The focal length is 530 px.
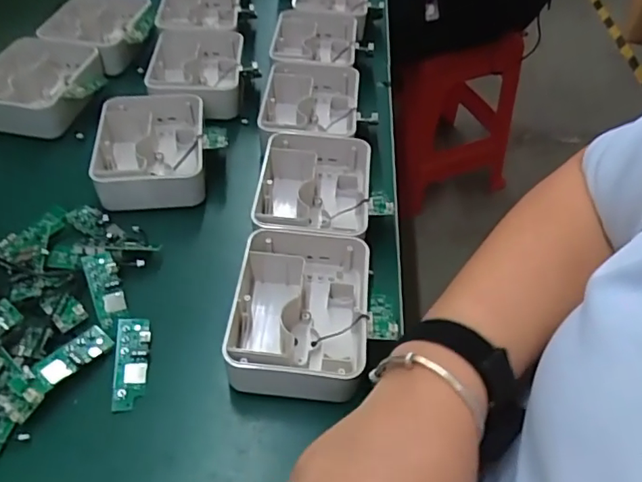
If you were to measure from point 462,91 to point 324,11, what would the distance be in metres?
0.782

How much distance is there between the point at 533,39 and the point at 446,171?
37.4 centimetres

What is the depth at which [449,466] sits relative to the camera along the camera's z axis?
0.240m

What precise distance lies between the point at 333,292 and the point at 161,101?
283 mm

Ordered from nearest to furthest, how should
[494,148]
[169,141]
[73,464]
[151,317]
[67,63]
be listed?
[73,464]
[151,317]
[169,141]
[67,63]
[494,148]

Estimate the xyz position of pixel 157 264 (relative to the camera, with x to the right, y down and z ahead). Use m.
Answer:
(-0.140, 0.020, 0.458)

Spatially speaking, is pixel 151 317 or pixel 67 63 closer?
pixel 151 317

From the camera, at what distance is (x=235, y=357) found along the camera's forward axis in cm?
36.1

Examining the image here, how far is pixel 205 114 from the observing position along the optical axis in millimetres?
582

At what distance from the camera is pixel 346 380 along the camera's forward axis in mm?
357

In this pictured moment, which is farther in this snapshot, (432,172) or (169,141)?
(432,172)

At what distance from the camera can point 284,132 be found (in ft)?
1.725

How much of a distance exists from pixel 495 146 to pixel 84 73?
1035mm

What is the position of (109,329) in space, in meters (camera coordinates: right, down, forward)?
(-0.162, 0.068, 0.411)

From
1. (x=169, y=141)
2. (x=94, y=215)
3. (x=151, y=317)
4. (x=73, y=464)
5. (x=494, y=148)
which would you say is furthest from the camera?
(x=494, y=148)

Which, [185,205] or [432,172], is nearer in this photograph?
[185,205]

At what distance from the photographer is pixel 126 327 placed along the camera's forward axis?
409 millimetres

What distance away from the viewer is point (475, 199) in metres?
1.524

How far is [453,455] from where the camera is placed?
0.800 feet

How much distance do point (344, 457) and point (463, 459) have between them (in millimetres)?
55

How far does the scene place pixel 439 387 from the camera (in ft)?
0.909

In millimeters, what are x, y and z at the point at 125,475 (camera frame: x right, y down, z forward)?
(-126, 151, 345)

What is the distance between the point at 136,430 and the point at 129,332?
76 mm
